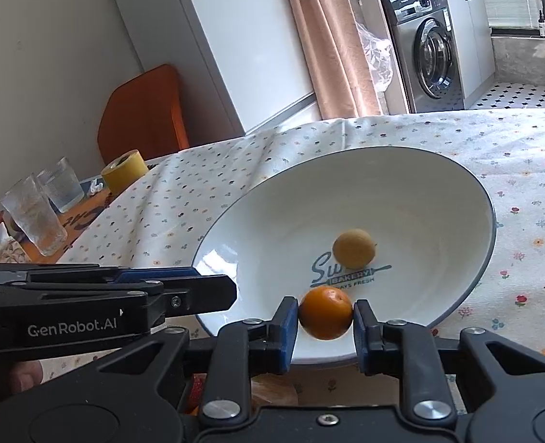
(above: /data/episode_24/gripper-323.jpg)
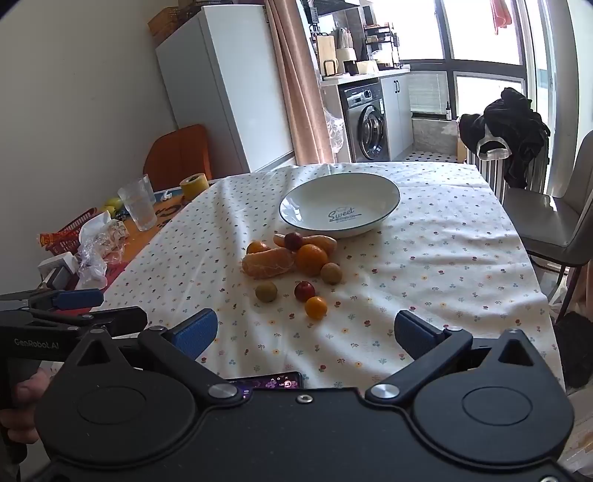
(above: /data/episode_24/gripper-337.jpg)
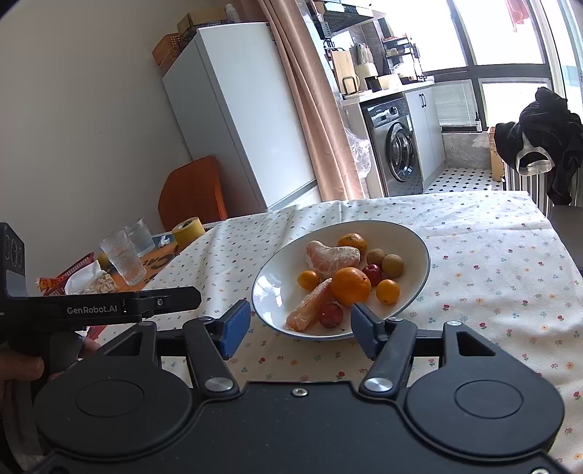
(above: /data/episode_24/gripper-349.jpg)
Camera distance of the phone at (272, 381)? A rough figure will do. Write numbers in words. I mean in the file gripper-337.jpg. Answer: ten inches
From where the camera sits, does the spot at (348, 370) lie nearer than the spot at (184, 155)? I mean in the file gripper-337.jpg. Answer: yes
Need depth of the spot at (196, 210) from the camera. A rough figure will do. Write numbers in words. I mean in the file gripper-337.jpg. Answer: twenty-five inches
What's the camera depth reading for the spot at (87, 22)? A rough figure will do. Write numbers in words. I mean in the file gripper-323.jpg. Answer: forty-four inches
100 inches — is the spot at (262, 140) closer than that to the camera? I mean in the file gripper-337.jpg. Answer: yes
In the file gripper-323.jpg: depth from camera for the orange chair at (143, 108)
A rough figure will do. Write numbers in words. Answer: forty-six inches
